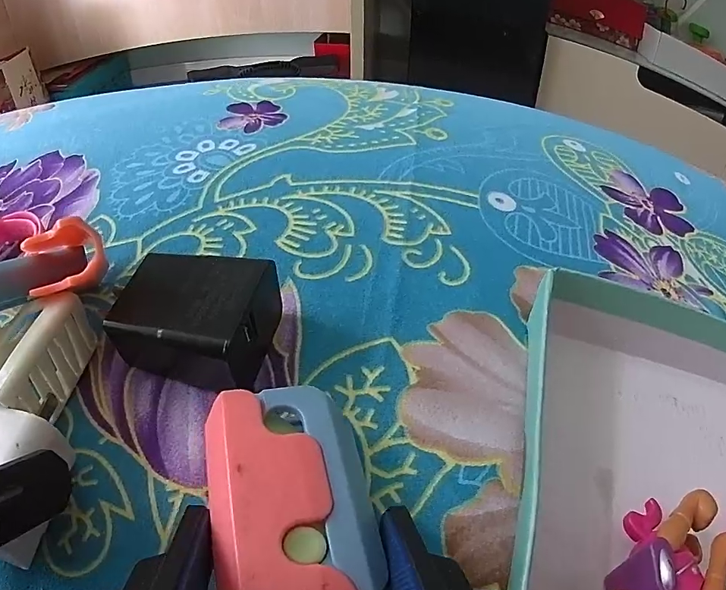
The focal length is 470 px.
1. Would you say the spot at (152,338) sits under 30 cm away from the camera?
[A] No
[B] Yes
B
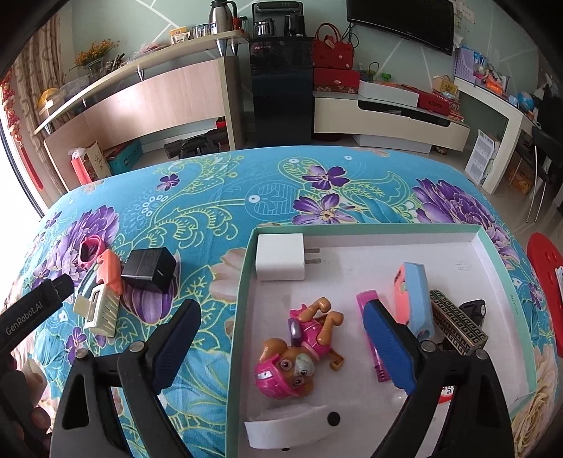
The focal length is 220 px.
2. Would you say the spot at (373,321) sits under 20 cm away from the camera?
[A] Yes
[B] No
A
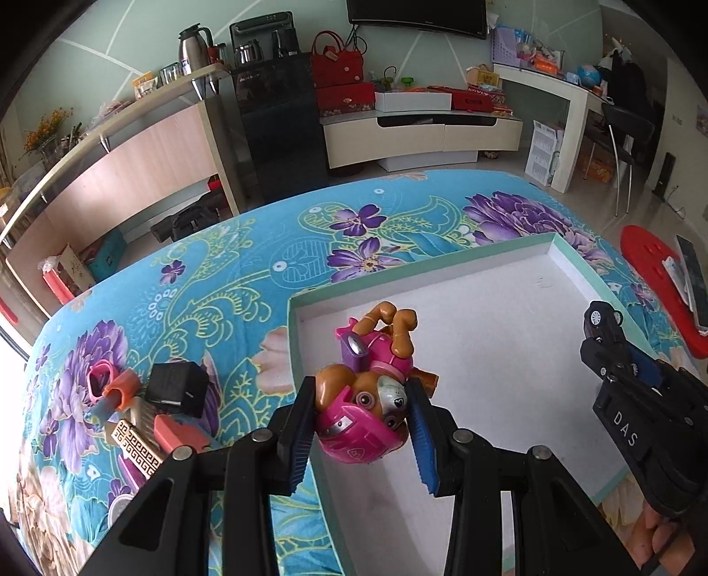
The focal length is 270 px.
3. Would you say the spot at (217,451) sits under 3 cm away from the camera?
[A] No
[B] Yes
A
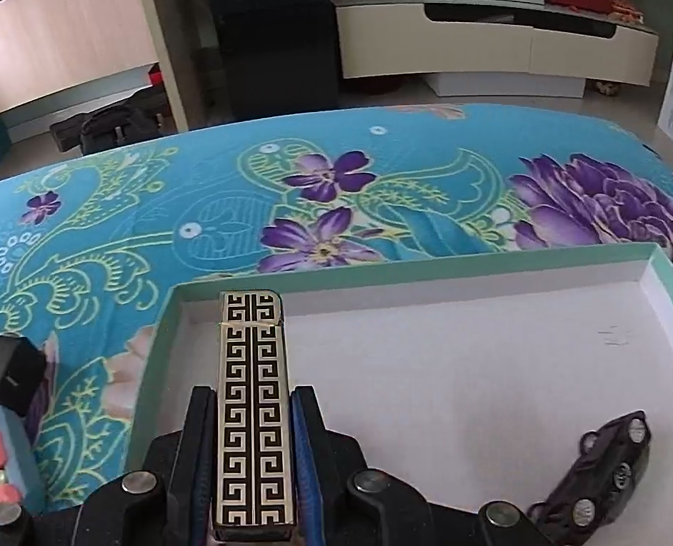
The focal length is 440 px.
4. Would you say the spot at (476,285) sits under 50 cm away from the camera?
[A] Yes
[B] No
A
